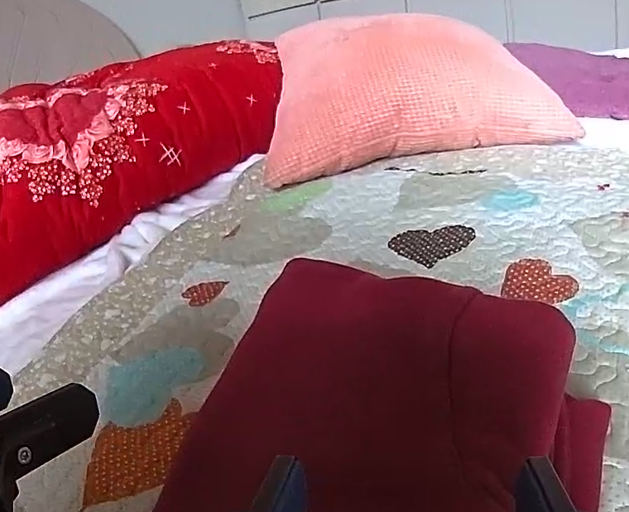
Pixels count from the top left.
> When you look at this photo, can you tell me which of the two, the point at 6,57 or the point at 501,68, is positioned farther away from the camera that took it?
point at 6,57
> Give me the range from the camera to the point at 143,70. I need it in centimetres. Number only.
83.0
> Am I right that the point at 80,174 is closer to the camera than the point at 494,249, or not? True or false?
false
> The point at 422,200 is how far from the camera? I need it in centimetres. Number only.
53.6
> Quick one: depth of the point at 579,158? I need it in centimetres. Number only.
56.2
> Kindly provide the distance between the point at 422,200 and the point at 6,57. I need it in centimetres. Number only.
150.6
